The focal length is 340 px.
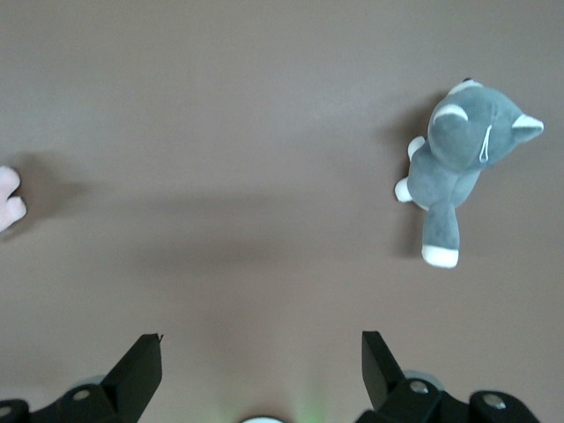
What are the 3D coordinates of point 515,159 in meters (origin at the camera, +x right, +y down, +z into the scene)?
(0.401, -0.093, 0.586)

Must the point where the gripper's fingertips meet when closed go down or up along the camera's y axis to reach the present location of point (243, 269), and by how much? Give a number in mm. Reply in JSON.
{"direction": "down", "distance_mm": 45}

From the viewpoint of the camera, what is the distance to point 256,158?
0.594 metres

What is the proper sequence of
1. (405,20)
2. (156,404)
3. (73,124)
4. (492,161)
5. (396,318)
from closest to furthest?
(492,161) → (405,20) → (73,124) → (396,318) → (156,404)

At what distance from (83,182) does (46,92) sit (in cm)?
16.1

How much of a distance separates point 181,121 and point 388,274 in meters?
0.462

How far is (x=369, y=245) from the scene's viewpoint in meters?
0.622

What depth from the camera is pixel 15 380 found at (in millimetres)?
690

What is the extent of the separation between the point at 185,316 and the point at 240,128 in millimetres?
372

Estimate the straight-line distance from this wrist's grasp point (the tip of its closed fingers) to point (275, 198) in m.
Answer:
0.452

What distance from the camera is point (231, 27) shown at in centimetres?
55.3

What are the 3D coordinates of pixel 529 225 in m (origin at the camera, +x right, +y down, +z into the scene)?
(0.442, 0.022, 0.609)

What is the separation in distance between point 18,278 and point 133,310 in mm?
226

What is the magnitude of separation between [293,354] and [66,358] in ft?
1.494

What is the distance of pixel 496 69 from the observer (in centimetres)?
55.7

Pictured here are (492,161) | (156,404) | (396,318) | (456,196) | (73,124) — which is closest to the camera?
(492,161)

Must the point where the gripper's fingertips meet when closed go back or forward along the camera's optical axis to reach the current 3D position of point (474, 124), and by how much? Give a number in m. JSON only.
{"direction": "forward", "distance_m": 0.268}

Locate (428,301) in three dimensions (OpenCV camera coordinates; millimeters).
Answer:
(274, 168, 642)

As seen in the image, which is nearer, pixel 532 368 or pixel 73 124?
pixel 73 124

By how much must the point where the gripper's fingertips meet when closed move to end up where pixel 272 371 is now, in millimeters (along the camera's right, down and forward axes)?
(-12, 257, 513)

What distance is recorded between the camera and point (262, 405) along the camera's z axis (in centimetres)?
69.3

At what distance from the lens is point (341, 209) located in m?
0.610

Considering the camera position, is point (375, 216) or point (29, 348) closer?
point (375, 216)

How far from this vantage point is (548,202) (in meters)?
0.599

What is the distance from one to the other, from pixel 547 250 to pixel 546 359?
0.224 metres

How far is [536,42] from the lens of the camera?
548mm
